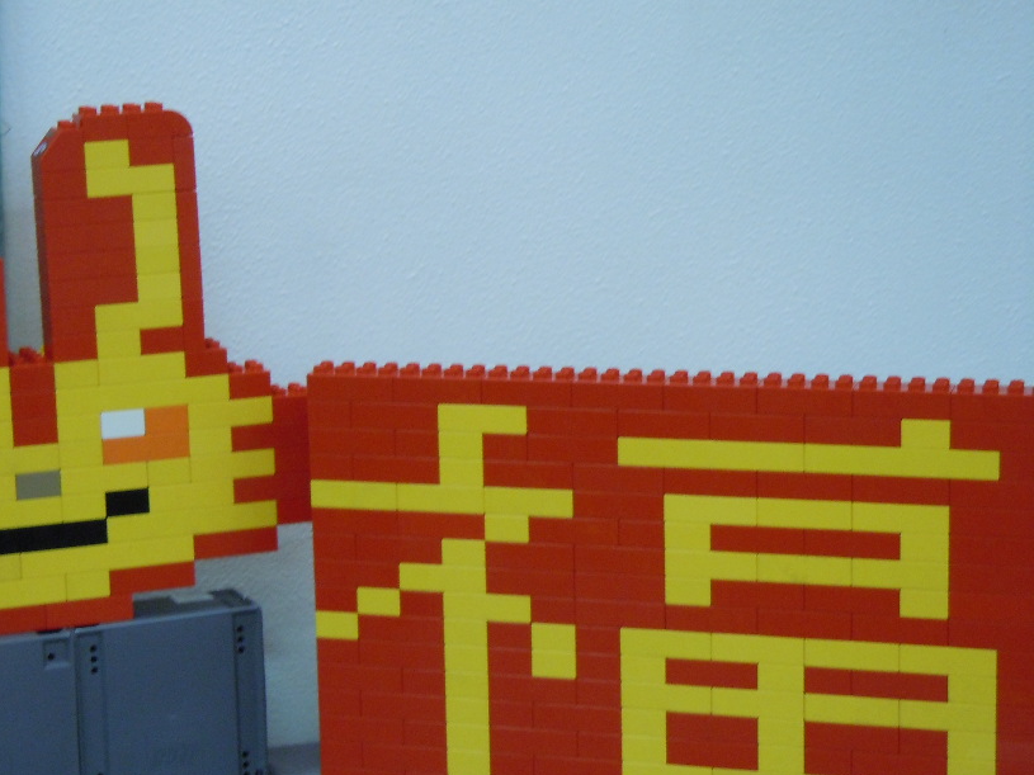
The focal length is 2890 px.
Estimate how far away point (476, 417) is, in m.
2.000
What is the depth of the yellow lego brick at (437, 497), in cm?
203.2
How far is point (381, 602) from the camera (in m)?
2.052
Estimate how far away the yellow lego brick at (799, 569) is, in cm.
195.5
